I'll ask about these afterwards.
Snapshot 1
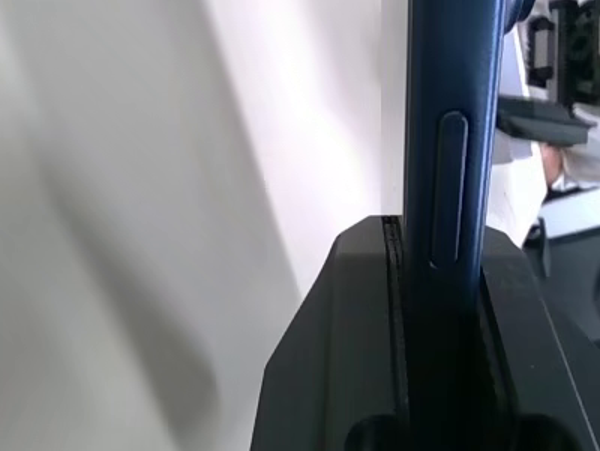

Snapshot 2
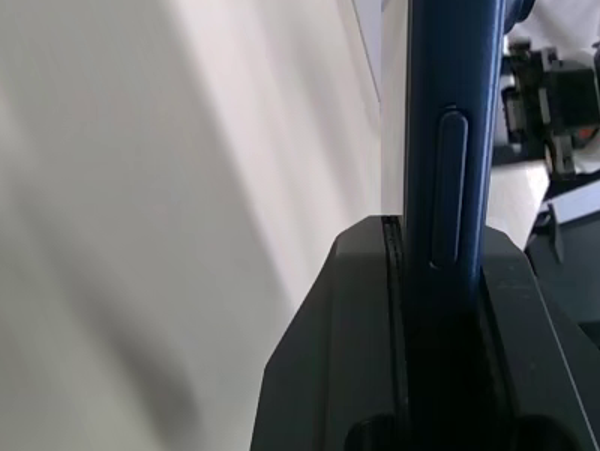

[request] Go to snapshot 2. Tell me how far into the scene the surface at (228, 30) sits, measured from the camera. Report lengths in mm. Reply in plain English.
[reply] The camera sees the surface at (228, 30) at a depth of 193 millimetres.
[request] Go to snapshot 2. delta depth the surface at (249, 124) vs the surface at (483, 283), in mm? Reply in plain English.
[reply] The difference in camera distance, the surface at (249, 124) minus the surface at (483, 283), is 125 millimetres.
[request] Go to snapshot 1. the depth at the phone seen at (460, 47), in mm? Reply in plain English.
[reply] Relative to the camera, the phone seen at (460, 47) sits at a depth of 60 millimetres.
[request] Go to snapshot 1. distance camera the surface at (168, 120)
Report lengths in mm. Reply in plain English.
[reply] The z-distance from the camera to the surface at (168, 120) is 146 millimetres.
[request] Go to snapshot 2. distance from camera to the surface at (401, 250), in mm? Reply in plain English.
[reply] The estimated depth of the surface at (401, 250) from the camera is 73 millimetres.
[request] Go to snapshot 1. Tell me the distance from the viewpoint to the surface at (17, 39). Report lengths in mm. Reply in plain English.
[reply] The picture puts the surface at (17, 39) at a depth of 112 millimetres.
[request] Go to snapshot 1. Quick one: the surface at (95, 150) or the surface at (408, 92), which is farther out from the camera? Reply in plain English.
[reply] Between the surface at (408, 92) and the surface at (95, 150), the one lying at greater depth is the surface at (95, 150).
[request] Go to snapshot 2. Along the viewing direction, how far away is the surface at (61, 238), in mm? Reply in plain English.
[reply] From the lens, the surface at (61, 238) is about 128 millimetres away.
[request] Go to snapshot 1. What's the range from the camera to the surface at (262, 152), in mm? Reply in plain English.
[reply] Measured from the camera, the surface at (262, 152) is 181 millimetres away.
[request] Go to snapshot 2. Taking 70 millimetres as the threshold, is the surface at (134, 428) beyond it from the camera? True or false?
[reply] true
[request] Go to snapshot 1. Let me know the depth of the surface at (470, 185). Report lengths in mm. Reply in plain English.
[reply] The estimated depth of the surface at (470, 185) from the camera is 63 millimetres.
